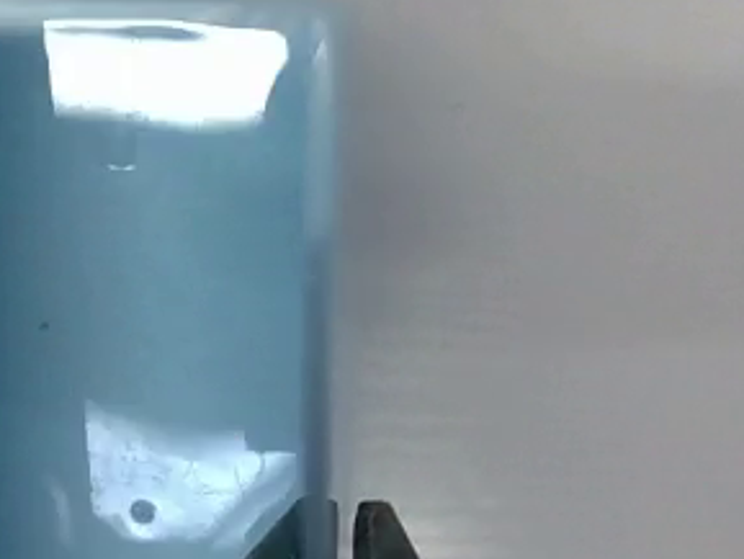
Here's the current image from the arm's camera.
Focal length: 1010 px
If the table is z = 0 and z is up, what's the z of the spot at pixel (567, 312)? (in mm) Its height is 0 millimeters.
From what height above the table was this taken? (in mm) It's 169 millimeters up.
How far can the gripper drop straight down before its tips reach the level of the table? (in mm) The drop is 35 millimeters.
